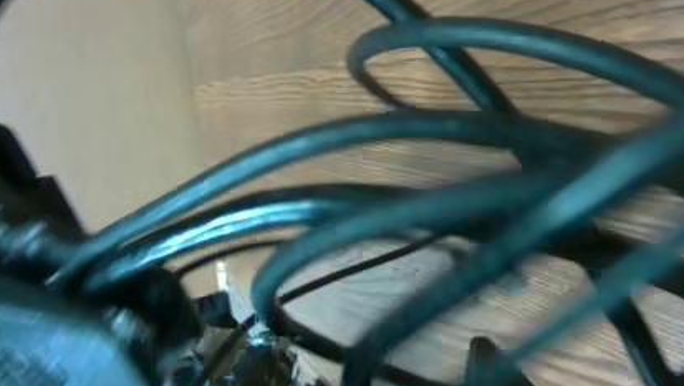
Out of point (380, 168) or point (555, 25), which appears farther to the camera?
point (380, 168)

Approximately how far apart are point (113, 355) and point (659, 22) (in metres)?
0.222

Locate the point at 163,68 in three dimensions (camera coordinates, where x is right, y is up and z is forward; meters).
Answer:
(-0.306, 0.215, 0.942)

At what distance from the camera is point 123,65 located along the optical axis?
2.996ft

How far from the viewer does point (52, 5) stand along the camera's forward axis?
853 mm

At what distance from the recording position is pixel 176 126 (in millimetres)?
965

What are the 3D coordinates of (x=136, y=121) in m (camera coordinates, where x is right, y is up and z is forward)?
(-0.346, 0.122, 0.935)

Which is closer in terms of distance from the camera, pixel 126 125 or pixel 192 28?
pixel 192 28

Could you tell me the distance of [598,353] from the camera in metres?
0.271

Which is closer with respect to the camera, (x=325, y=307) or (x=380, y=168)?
(x=380, y=168)

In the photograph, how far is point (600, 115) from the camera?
0.238m

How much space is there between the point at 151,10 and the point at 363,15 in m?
0.644

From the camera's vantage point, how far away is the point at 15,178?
159 mm

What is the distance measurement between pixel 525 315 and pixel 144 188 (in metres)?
0.790

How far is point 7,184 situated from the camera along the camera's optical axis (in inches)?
6.17

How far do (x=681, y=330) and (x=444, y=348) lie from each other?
0.195 metres

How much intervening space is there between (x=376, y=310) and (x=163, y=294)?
41.0 cm

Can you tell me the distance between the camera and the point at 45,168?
34.82 inches

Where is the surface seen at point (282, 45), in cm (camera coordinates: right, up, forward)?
(-6.0, 15.2, 55.5)

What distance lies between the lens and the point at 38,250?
9.6 cm

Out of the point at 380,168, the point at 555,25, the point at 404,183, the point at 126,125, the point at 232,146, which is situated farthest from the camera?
the point at 126,125

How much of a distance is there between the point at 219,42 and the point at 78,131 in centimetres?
31.8

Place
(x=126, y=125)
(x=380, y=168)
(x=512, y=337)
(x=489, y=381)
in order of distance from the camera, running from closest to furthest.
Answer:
(x=489, y=381), (x=512, y=337), (x=380, y=168), (x=126, y=125)
